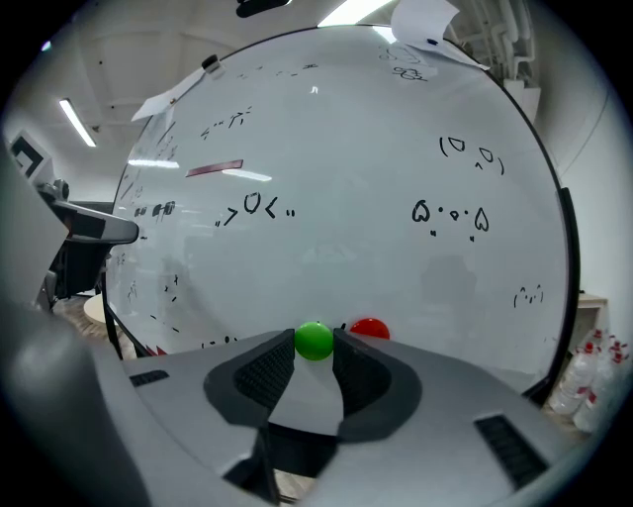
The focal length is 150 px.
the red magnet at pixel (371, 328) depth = 9.5 centimetres.
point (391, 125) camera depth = 10.8 centimetres.
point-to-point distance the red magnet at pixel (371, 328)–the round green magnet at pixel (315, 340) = 4.4 centimetres.
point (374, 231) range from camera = 10.5 centimetres.
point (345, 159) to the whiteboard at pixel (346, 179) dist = 2.0 centimetres.
